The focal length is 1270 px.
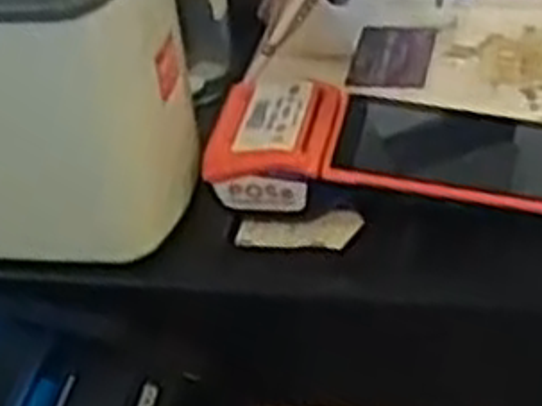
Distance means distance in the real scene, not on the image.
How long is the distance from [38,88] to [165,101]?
0.217 ft

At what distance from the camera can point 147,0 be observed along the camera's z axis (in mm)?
644

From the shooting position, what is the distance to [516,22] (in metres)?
0.806

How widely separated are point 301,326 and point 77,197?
0.137 metres

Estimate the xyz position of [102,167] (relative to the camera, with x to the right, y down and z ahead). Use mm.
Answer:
(-86, -19, 667)

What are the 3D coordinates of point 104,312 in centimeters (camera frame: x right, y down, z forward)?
(-9.0, 5.9, 70.4)

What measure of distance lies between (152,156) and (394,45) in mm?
200

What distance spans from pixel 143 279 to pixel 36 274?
0.193 ft

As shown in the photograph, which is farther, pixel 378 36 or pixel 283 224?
pixel 378 36

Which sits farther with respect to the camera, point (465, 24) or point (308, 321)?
point (465, 24)

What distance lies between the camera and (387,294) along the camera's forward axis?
65.9 centimetres

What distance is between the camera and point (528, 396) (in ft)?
2.230

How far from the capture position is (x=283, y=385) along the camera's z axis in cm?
72.6

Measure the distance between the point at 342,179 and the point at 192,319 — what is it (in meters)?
0.114

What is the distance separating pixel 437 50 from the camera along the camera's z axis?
79.8cm

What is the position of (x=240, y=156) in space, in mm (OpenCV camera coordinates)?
(-16, -25, 686)

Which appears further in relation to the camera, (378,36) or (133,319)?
(378,36)

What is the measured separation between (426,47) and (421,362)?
21.5 cm

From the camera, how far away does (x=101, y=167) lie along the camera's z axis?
2.190 ft

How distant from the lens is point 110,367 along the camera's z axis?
0.676m

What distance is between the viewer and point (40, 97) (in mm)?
644
